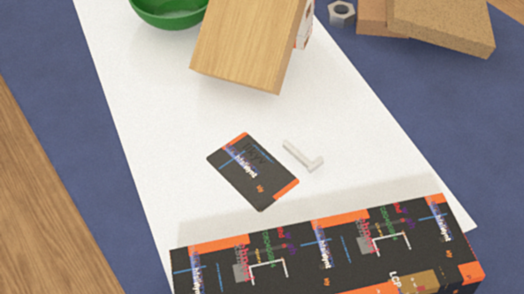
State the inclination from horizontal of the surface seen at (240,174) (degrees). 0
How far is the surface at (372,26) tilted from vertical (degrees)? 0
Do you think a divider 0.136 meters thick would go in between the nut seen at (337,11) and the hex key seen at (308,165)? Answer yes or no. Yes
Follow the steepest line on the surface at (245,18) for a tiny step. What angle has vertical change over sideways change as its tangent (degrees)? 37
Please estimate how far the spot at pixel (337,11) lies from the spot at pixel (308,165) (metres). 0.249
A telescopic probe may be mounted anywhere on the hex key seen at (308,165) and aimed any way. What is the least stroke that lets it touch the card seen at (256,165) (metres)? 0.013
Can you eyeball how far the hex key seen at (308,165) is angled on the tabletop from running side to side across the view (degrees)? 49
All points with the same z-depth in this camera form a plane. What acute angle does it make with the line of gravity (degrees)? 53
